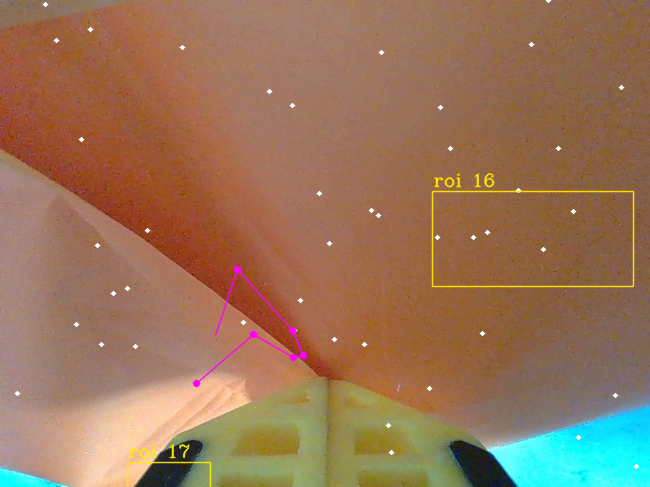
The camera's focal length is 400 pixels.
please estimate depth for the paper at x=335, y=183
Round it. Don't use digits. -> Eight centimetres
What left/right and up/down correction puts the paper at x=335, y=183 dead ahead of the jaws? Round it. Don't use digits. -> Right by zero centimetres; up by five centimetres
